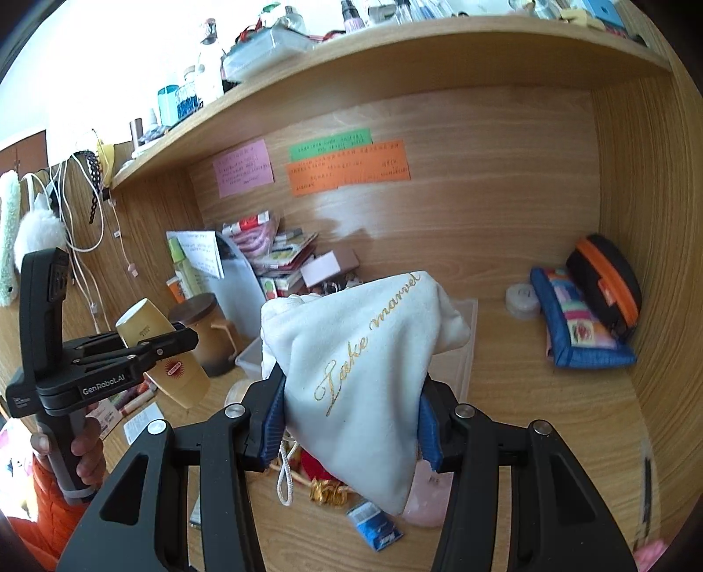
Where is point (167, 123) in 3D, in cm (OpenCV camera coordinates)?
(-24.8, -23.2, 25.9)

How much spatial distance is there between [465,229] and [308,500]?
1.333ft

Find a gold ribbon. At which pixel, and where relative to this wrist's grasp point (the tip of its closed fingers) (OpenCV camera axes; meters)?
(327, 493), offset (-0.018, 0.138, 0.059)

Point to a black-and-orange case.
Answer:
[609, 282]

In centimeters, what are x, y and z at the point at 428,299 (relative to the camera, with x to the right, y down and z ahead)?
(3.2, 0.3, 10.3)

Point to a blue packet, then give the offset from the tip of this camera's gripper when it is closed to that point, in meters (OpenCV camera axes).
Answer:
(374, 524), offset (0.021, 0.154, 0.032)

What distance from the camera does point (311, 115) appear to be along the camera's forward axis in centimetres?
34.3

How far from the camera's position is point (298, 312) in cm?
10.6

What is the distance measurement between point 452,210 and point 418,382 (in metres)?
0.35

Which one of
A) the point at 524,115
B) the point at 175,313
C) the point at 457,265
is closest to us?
the point at 524,115

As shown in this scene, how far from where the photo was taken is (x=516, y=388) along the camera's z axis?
0.25 m

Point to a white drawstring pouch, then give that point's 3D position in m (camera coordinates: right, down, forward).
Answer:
(365, 361), at (0.006, 0.024, 0.091)

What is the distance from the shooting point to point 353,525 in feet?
0.55

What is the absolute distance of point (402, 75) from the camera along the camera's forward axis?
0.22 metres

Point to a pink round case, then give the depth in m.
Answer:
(429, 497), 0.150 m

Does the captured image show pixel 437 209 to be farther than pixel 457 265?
No

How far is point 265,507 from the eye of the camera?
0.629ft

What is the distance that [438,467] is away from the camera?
0.06 metres

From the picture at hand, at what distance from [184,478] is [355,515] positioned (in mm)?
183

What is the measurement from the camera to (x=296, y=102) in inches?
10.15

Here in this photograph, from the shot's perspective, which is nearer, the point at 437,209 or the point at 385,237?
the point at 437,209

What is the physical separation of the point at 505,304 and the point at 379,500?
1.268ft

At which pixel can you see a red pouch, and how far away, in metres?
(314, 467), 0.215 metres
